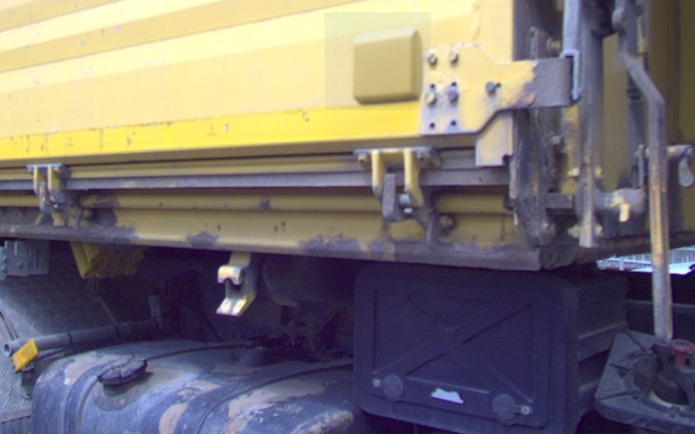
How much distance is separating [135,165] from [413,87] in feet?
1.93

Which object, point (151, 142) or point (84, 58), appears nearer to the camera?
point (151, 142)

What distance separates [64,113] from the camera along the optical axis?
1858 mm

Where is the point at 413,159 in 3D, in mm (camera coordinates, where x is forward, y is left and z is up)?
(1314, -107, 95)

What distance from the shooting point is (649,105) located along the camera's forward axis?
4.20ft

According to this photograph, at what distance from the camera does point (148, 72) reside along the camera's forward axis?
1810 mm

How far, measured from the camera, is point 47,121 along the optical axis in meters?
1.86

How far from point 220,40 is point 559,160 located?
688 mm

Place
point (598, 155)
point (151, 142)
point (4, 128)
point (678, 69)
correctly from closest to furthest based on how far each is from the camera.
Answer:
point (598, 155) < point (678, 69) < point (151, 142) < point (4, 128)

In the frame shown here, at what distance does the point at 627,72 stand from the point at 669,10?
0.11 metres

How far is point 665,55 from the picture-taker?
1273 millimetres

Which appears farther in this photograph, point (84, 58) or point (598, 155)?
point (84, 58)

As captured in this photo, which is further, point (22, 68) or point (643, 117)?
point (22, 68)

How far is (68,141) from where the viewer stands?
1575mm

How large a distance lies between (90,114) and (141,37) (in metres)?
0.22

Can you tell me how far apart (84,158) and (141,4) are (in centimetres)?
47

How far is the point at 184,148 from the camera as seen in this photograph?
148cm

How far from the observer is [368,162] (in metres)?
1.38

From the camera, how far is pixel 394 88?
160 cm

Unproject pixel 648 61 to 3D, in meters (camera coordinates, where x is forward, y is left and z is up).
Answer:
(1.29, -0.48, 0.24)

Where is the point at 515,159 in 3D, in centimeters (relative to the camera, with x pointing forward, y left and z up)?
(116, -24, 8)

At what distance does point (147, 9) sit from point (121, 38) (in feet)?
0.30

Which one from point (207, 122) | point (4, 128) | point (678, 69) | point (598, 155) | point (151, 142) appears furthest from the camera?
point (4, 128)
